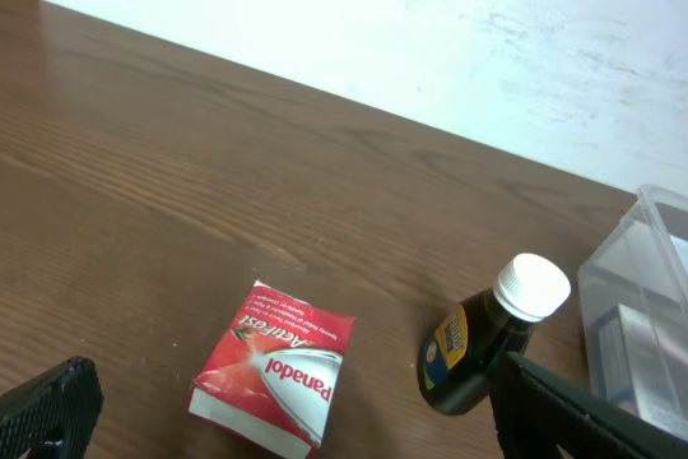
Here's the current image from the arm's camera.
> From which side should air be blown at the white cap near (533,288) to move it toward the photo's middle, right or left?
right
> Cutting the print down the middle and keeping only the left piece, would you still have most of the white cap near (533,288)?
no
> Suppose the image is cut in two down the middle and only the left piece is saved. Is the part of the container near (632,276) in the saved piece?
no
